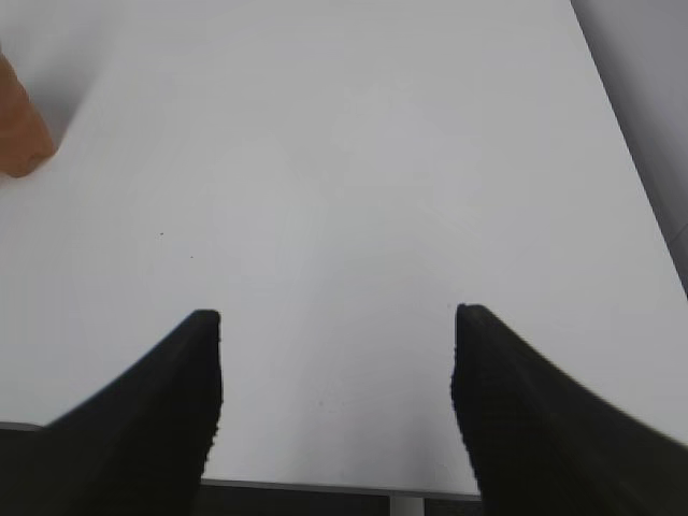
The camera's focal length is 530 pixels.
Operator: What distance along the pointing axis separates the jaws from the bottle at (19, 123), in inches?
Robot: It's 11.8 in.
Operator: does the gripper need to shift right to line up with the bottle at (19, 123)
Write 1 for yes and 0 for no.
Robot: 0
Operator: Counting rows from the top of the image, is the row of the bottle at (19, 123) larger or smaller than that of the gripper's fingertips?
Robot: The row number is smaller for the bottle at (19, 123).
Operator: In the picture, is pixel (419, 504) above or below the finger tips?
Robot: In the picture, pixel (419, 504) is below the finger tips.
